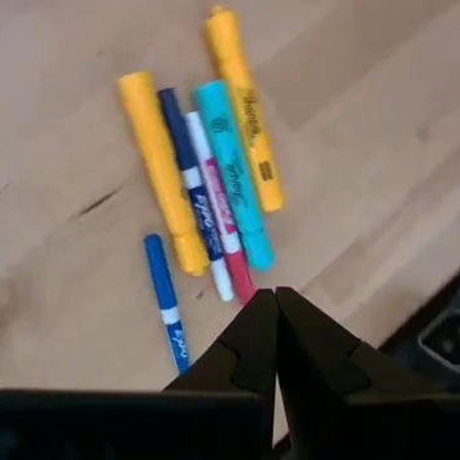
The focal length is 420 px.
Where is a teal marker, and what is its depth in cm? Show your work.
Pixel: (211, 93)
Edge pixels: (208, 83), (260, 270)
Apparent size = √((260 − 208)² + (270 − 83)²) = 194 px
True size ≈ 11.8 cm
Depth = focal length × true size ÷ apparent size = 420 × 11.8 ÷ 194 = 25.5 cm
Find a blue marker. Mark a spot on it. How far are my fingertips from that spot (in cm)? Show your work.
Where the fingertips would meet: pixel (260, 306), depth ≈ 11.0 cm
Blue marker: pixel (174, 120), depth ≈ 23.6 cm
Forward = object depth − fingertip depth = 23.6 − 11.0 = 12.6 cm
Right of the fingertips ≈ -3.7 cm
Down from the fingertips ≈ -8.4 cm
Distance = √(forward² + right² + down²) = √(12.6² + (-3.7)² + (-8.4)²) = 15.6 cm
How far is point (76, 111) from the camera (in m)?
0.226
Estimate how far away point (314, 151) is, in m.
0.279
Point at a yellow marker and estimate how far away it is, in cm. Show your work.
Pixel: (137, 90)
Edge pixels: (132, 74), (193, 273)
Apparent size = √((193 − 132)² + (273 − 74)²) = 208 px
True size ≈ 11.7 cm
Depth = focal length × true size ÷ apparent size = 420 × 11.7 ÷ 208 = 23.6 cm
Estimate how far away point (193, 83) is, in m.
0.243
